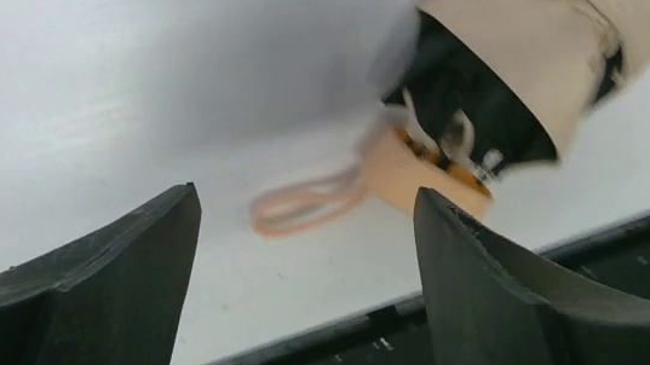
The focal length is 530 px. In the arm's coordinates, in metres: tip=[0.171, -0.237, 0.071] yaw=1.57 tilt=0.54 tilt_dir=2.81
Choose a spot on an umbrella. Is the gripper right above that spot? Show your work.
Umbrella: pixel (554, 22)
Where the gripper would land: (284, 120)
Gap right in the image ≈ 0.078 m
Gap up in the image ≈ 0.044 m
Image right, in the arm's axes = (cos(yaw), sin(yaw)) = (cos(1.57), sin(1.57)) = (0.001, 1.000)
Image up, in the arm's axes = (-sin(yaw), cos(yaw)) = (-1.000, 0.001)
Move = gap right · image right + gap up · image up = 0.078 · (0.001, 1.000) + 0.044 · (-1.000, 0.001) = (-0.044, 0.078) m
Target = tip + move = (0.171, -0.237) + (-0.044, 0.078) = (0.127, -0.159) m
Length of the move = √((-0.044)² + 0.078²) = 0.090 m
Lined up (within 0.02 m)? 0.090 ≥ 0.02, so no
